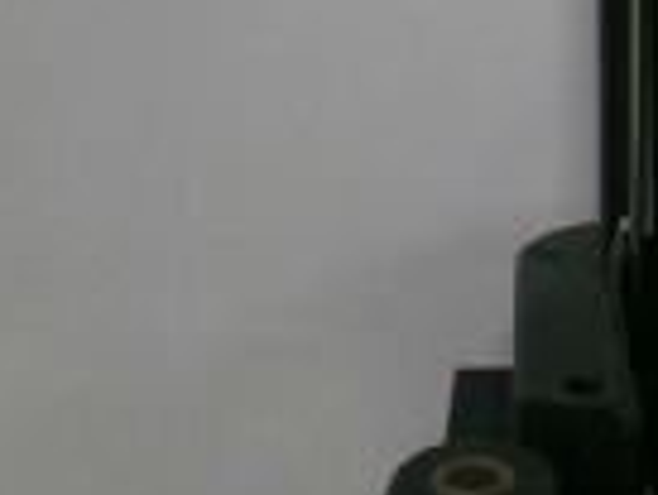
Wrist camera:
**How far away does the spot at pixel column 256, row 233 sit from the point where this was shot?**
4.5 inches

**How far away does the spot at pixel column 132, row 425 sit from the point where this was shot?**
4.6 inches

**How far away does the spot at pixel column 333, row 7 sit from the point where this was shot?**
4.5 inches

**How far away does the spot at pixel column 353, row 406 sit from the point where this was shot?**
4.4 inches

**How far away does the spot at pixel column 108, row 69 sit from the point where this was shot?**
4.7 inches

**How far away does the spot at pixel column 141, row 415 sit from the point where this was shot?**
4.6 inches

